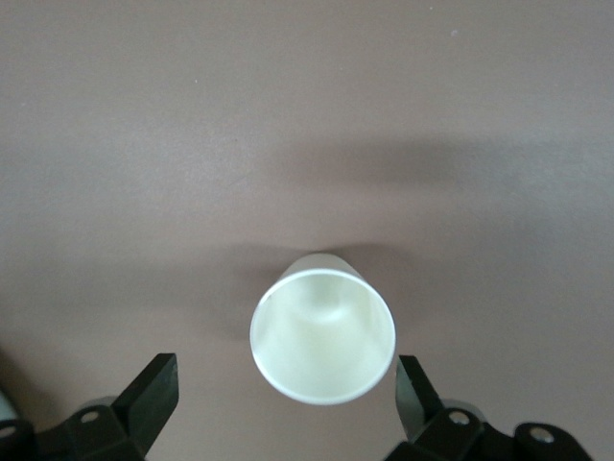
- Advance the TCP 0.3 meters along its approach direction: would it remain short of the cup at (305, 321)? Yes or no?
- no
